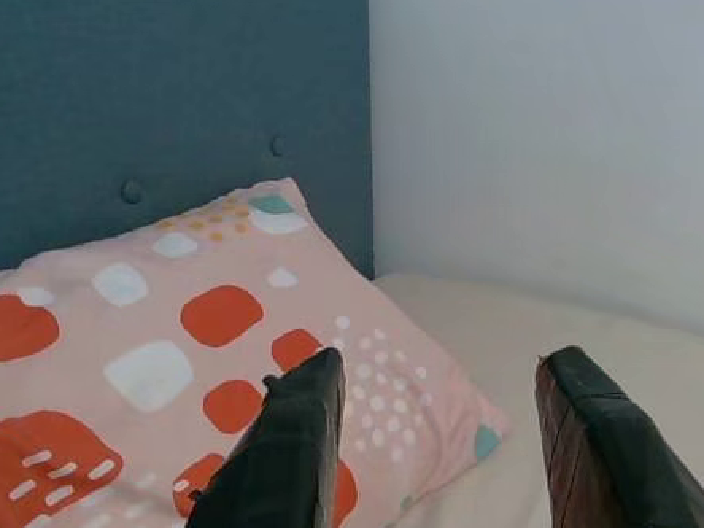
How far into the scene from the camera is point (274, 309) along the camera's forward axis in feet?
1.753

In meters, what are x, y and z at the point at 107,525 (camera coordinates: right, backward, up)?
(-0.146, -0.381, -0.156)

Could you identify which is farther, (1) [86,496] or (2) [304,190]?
(2) [304,190]

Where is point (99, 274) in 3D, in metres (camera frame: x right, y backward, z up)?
(-0.187, -0.486, -0.008)

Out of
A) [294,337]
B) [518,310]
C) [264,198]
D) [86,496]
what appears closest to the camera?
[86,496]

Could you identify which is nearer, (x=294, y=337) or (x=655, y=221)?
(x=294, y=337)

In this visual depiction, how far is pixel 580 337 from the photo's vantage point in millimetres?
768

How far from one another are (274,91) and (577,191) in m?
0.389

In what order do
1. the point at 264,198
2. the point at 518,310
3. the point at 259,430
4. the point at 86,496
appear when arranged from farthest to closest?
1. the point at 518,310
2. the point at 264,198
3. the point at 86,496
4. the point at 259,430

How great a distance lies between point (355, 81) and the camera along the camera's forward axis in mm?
872

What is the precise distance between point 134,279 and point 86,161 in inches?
5.21

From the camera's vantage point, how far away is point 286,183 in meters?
0.722

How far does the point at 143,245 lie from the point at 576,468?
1.616ft

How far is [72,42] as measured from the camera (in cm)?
53.6

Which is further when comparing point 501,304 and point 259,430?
point 501,304

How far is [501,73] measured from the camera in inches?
32.08

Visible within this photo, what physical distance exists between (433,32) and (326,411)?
83.2 centimetres

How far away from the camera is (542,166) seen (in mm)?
816

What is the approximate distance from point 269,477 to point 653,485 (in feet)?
0.137

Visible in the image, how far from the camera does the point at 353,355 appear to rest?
54.8cm

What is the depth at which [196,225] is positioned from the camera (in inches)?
22.68

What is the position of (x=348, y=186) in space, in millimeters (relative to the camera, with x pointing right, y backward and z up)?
(-4, -889, 104)

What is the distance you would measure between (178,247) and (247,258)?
5.8 centimetres
